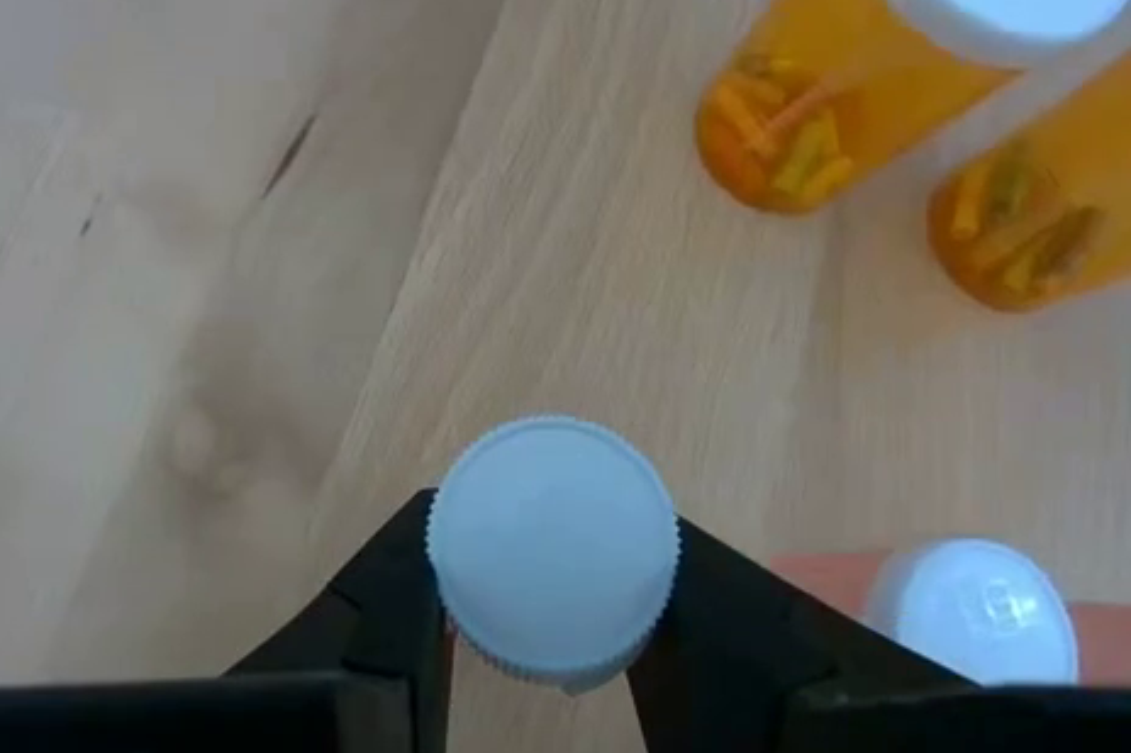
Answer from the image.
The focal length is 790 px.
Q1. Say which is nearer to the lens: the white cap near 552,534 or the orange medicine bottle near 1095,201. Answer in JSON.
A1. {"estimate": "white cap"}

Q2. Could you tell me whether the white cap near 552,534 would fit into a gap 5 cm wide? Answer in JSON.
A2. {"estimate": true}

